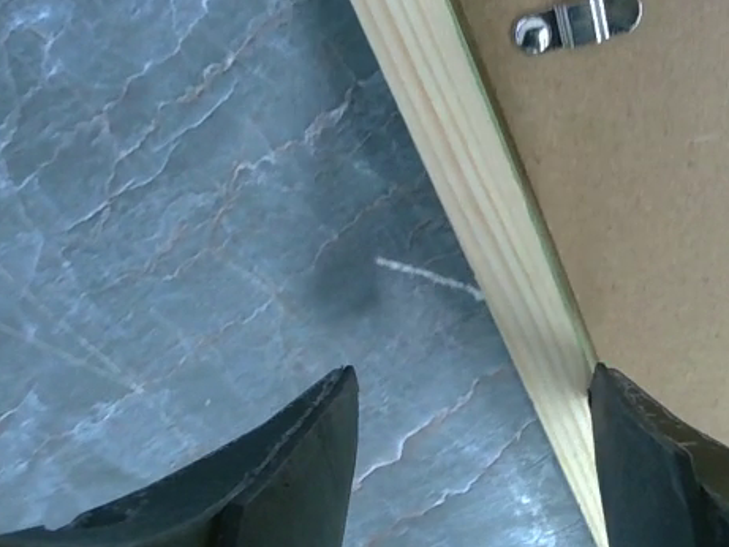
At what distance from the camera does pixel (408,171) appear (cm)? Just the number. 15
What distance is the small metal turn clip from the camera at (cm)? Just the number. If something is missing from the image, reply "null". 12
Is pixel (383,470) further back in the scene than pixel (408,87)? Reply YES or NO. YES
